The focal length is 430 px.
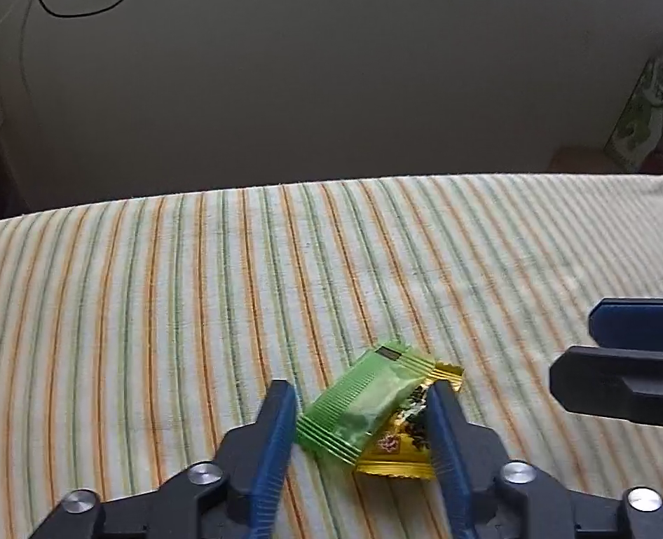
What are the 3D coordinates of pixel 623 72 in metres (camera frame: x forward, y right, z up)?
(0.620, 0.548, 0.384)

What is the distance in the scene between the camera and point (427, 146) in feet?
2.225

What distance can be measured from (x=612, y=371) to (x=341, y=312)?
94 millimetres

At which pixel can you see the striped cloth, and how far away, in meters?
(158, 306), 0.148 meters

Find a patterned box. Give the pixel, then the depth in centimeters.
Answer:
[657, 103], 61.4 centimeters

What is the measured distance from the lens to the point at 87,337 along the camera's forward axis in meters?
0.135

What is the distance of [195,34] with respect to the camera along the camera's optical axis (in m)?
0.454

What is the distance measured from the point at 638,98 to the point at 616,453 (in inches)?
33.26

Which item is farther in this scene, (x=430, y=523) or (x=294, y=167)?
(x=294, y=167)

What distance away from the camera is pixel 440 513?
0.364 feet

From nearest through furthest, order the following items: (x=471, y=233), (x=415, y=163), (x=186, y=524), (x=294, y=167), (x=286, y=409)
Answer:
(x=186, y=524), (x=286, y=409), (x=471, y=233), (x=294, y=167), (x=415, y=163)

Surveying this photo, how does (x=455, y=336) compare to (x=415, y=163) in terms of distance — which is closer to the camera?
(x=455, y=336)

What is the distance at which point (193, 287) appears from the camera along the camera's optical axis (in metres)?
0.155

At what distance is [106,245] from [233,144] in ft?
1.512

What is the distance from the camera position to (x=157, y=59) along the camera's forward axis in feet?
1.524

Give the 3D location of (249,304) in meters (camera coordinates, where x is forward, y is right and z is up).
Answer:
(0.153, -0.030, -0.012)

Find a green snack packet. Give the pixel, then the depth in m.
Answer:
[369, 401], 0.123 m

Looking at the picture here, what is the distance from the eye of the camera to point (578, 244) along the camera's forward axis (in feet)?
0.634

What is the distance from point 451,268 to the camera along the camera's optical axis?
17.4 centimetres

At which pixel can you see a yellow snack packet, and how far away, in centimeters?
[401, 446], 11.4 centimeters

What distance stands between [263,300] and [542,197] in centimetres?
16.1
